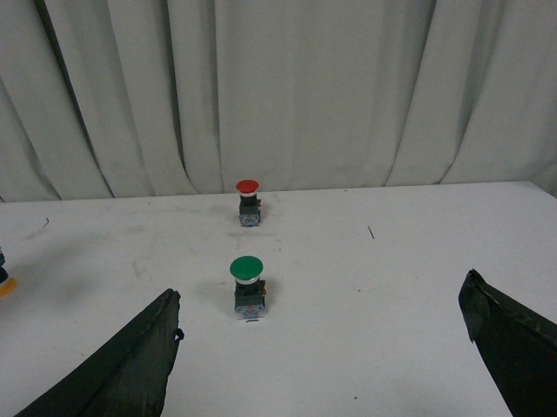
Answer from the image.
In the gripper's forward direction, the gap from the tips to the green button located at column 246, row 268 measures 9.2 inches.
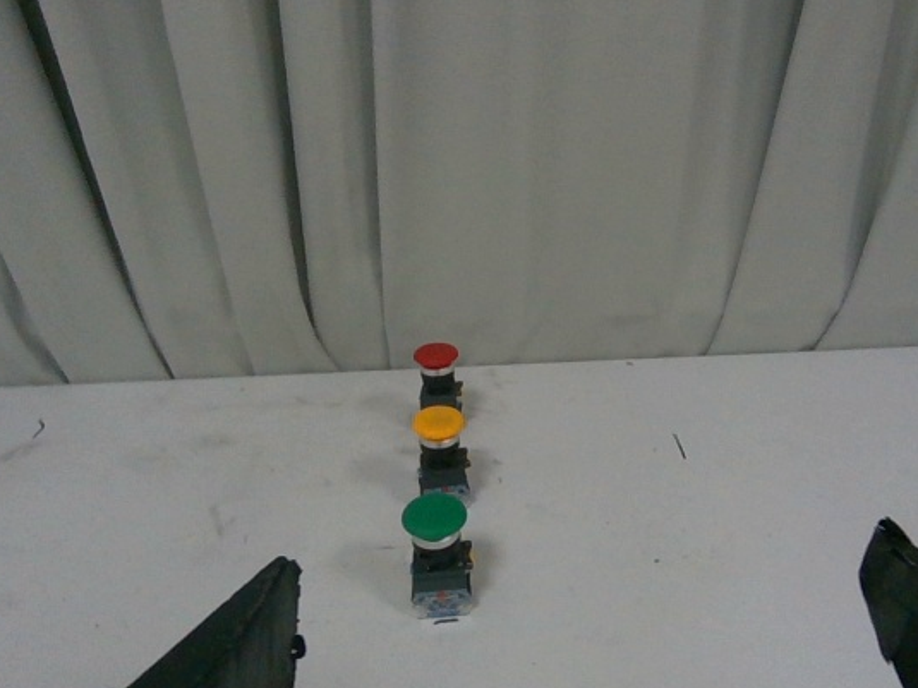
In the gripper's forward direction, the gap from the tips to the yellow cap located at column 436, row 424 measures 13.3 inches.
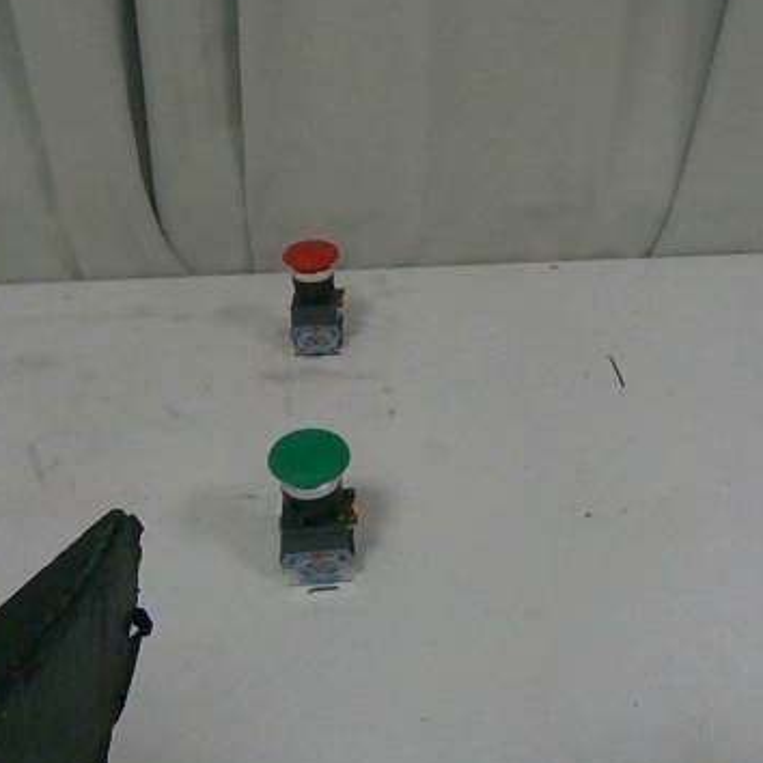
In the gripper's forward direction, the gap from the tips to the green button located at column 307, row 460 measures 9.2 inches.
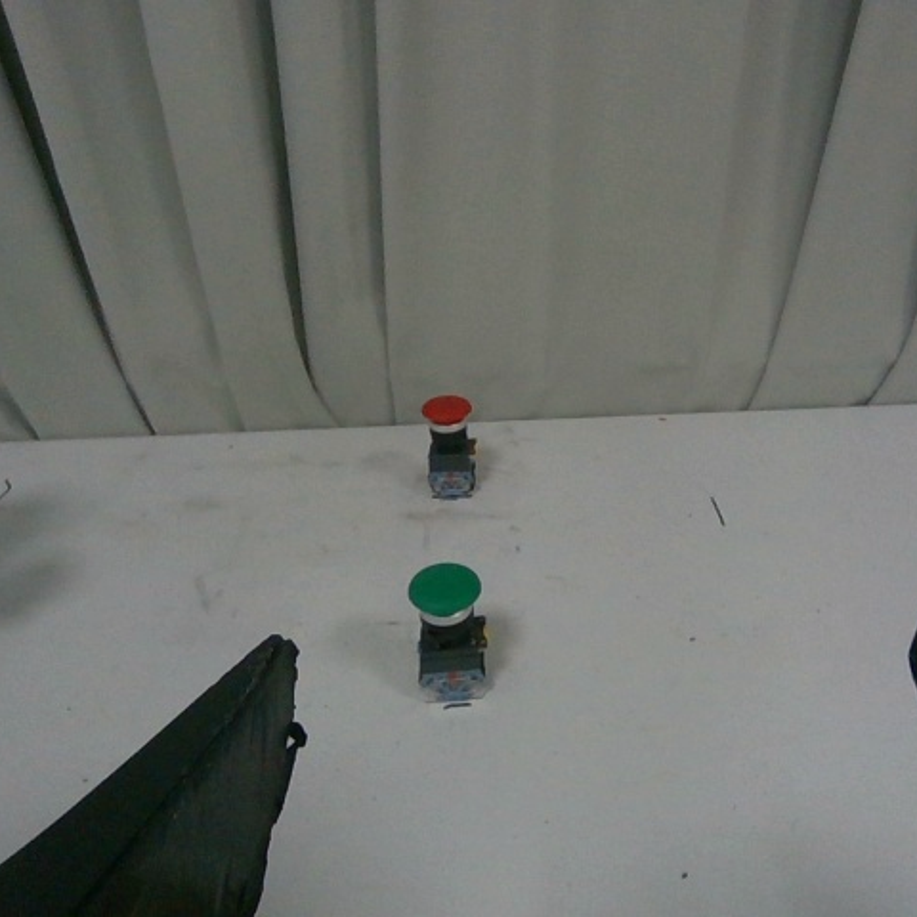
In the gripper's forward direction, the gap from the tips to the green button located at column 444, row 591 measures 9.2 inches.
